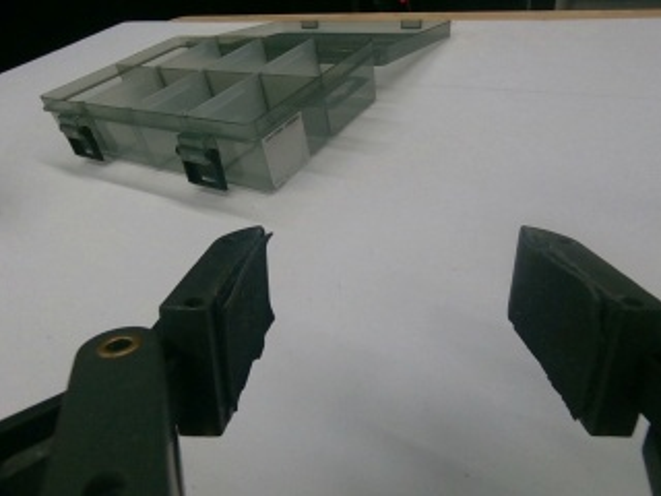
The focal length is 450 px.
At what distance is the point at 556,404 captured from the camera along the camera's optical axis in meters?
0.134

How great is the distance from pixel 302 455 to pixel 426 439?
0.038 meters

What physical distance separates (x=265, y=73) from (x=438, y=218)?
0.501 ft

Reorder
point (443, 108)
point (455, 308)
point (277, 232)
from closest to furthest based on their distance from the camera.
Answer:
point (455, 308)
point (277, 232)
point (443, 108)

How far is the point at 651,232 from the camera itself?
180 mm

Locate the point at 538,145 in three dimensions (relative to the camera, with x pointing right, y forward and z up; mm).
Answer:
(115, 242, 57)

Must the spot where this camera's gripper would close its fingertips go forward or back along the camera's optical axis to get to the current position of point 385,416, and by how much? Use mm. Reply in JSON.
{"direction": "forward", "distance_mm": 30}

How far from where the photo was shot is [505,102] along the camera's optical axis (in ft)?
0.935

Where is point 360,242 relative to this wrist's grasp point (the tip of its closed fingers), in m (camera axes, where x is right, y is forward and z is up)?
(-0.001, 0.095, 0.009)

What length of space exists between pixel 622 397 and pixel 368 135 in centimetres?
23.2

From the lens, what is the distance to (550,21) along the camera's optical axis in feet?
1.269

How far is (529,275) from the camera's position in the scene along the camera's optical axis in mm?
93

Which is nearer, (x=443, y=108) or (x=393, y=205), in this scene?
(x=393, y=205)

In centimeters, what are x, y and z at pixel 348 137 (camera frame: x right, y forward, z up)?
(1.1, 28.5, 7.0)

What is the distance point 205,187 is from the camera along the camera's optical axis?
0.877 feet

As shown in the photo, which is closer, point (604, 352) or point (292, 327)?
point (604, 352)

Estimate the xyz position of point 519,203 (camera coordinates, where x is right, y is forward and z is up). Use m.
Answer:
(0.090, 0.208, 0.021)

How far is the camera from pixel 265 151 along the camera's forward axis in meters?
0.231

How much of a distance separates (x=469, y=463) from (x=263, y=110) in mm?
236

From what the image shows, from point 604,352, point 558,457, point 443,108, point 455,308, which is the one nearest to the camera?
point 604,352

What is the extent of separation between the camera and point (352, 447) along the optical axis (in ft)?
0.448

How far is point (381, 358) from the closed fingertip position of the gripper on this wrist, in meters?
0.057

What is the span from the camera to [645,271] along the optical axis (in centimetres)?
16.5

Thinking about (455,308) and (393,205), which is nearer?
(455,308)

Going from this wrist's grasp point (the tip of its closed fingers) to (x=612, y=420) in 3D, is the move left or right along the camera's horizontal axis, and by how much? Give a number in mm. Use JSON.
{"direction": "right", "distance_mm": 34}

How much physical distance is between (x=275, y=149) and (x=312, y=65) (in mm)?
116

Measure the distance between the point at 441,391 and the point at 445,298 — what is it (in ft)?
0.132
